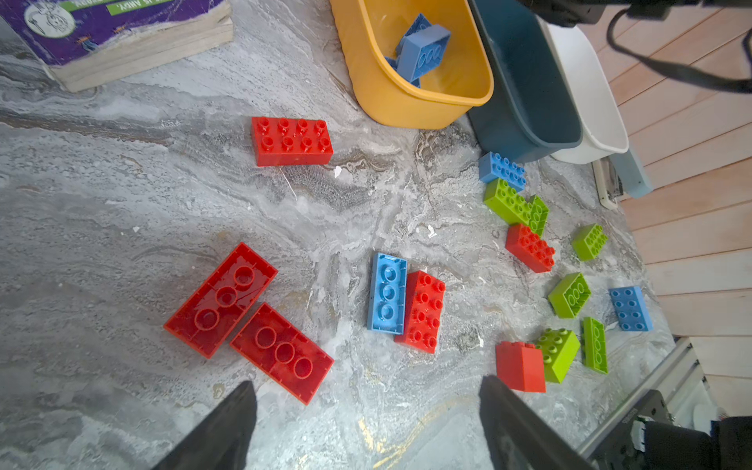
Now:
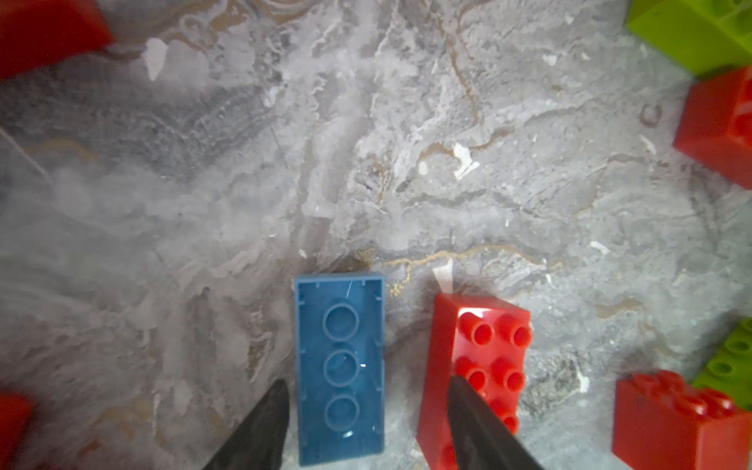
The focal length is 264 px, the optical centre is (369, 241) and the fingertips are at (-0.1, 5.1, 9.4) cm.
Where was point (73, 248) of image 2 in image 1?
[297, 223]
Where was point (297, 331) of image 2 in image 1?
[375, 274]
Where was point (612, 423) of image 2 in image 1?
[495, 366]
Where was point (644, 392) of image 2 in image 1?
[505, 345]
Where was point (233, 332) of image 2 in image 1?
[345, 272]
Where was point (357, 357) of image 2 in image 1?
[395, 290]
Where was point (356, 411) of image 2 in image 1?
[393, 313]
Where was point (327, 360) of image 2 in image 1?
[385, 287]
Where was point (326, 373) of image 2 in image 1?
[384, 292]
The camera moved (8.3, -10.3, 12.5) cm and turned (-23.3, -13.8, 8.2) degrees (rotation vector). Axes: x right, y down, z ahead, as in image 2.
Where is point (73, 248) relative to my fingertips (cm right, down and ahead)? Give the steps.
In image 1: (297, 223)
Lens distortion: small
Without the rotation = (297, 223) rotated by (23.3, 13.8, -8.2) degrees = (349, 116)
Shift in x = 349 - 73 = 276 px
Pixels from centre = 349 - 369 = -20 px
Depth = (focal length * move right - pixels from centre * move ahead) / shift = (264 * 8.3 - (-20) * 12.5) / 276 = (2191.2 - (-250)) / 276 = 2441.2 / 276 = 8.8 cm
Right of the camera = (x - centre x) * depth / focal length = (73 - 369) * 8.8 / 264 = -9.9 cm
Down from the camera = (y - centre y) * depth / focal length = (248 - 241) * 8.8 / 264 = 0.2 cm
From the fingertips = (right, down, depth) - fingertips = (-9.9, 0.2, 8.8) - (-0.1, 5.1, 9.4) = (-9.8, -4.9, -0.6) cm
Between the fingers? no
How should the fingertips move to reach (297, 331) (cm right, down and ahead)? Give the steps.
In image 1: (375, 274)
Lens distortion: small
Without the rotation = (375, 274) rotated by (23.3, 13.8, -8.2) degrees = (439, 157)
Shift in y = 157 - 331 = -174 px
Pixels from centre = 157 - 241 = -84 px
Depth = (focal length * move down - pixels from centre * move ahead) / shift = (264 * (-10.3) - (-84) * 12.5) / (-174) = (-2719.2 - (-1050)) / (-174) = -1669.2 / (-174) = 9.6 cm
Right of the camera ≈ -2.6 cm
Down from the camera ≈ 3.0 cm
From the fingertips = (right, down, depth) - fingertips = (-2.6, 3.0, 9.6) - (-0.1, 5.1, 9.4) = (-2.5, -2.1, 0.2) cm
Between the fingers? maybe
